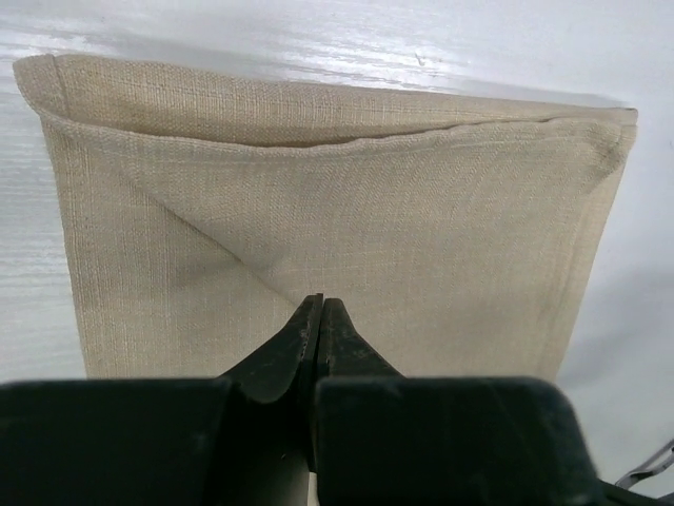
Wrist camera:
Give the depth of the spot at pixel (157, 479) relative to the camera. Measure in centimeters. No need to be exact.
3
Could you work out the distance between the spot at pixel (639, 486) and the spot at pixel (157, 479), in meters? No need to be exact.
0.51
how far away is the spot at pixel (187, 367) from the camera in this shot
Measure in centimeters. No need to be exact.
18
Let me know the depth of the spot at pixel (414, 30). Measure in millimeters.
159
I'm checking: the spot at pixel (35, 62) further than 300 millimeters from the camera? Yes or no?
no
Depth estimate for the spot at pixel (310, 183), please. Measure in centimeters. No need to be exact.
16
